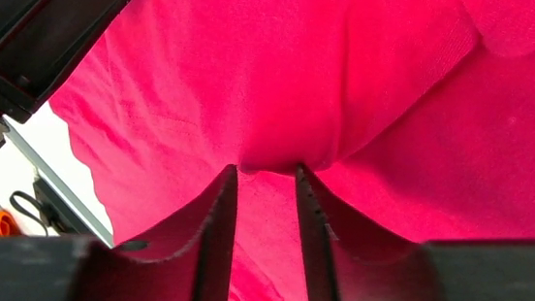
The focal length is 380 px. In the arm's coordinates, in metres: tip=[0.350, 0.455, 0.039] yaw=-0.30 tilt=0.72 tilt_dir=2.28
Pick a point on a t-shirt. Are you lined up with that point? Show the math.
T-shirt: pixel (283, 52)
Where the gripper would land if lowered vertically: (288, 145)
Error right in the image ≈ -0.006 m
Error up in the image ≈ 0.038 m
Image right, in the arm's axes = (cos(yaw), sin(yaw)) = (cos(-0.30), sin(-0.30)) = (0.955, -0.296)
Image up, in the arm's axes = (-sin(yaw), cos(yaw)) = (0.296, 0.955)
Move = error right × image right + error up × image up = -0.006 × (0.955, -0.296) + 0.038 × (0.296, 0.955) = (0.006, 0.038) m
Goal = tip + move = (0.350, 0.455) + (0.006, 0.038) = (0.356, 0.493) m
Distance to move = √(0.006² + 0.038²) = 0.038 m
Lined up (within 0.02 m)? 0.038 ≥ 0.02, so no
